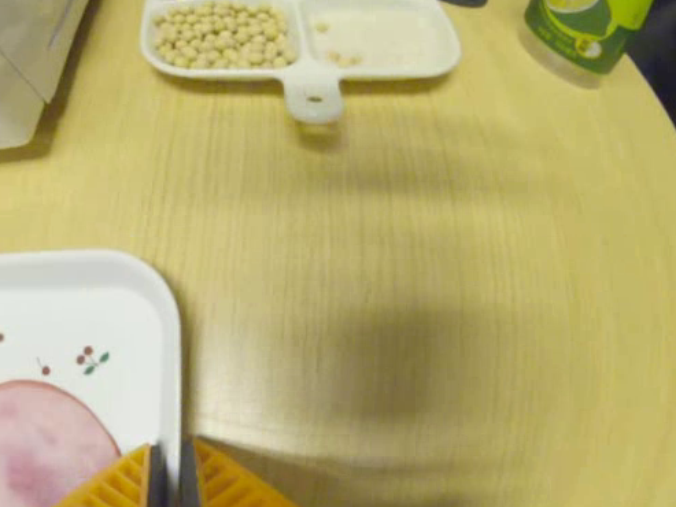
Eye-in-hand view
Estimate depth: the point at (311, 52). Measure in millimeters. 199 mm
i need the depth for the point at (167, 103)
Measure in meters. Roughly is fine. 0.19 m
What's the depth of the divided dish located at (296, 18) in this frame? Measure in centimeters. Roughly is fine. 21 cm
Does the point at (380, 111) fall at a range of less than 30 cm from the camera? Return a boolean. True
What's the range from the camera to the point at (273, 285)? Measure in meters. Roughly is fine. 0.17 m
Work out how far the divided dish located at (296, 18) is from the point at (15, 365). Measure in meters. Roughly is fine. 0.24 m
